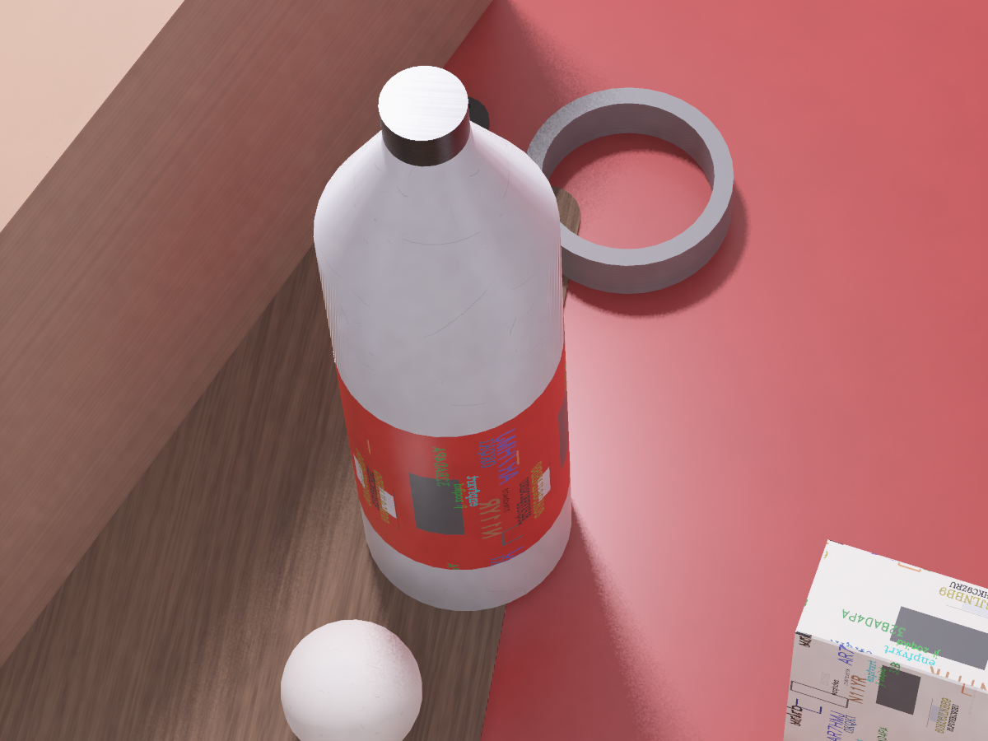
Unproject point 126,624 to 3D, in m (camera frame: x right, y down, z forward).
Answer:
(-0.153, 0.106, 1.281)

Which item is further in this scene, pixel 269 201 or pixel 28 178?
pixel 269 201

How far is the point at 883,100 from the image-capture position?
1.395 meters

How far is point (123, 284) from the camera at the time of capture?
47.54 inches

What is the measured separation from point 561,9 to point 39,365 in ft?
1.200

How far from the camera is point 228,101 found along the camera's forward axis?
1.216 meters

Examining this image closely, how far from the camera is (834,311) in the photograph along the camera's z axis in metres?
1.342

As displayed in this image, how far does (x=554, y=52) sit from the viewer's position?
1415mm

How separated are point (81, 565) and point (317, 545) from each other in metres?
0.099

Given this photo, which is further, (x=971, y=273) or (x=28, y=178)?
(x=971, y=273)

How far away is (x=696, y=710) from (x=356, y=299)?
0.898ft

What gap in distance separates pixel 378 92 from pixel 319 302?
0.315 ft

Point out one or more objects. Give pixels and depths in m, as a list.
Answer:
- ball (351, 684): 1.203 m

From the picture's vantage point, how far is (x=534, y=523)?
4.040 ft

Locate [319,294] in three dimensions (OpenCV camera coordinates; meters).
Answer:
(-0.077, -0.034, 1.355)

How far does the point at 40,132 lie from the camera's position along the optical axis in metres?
1.113

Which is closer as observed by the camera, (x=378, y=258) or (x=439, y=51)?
(x=378, y=258)

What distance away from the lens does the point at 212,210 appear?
1.251m
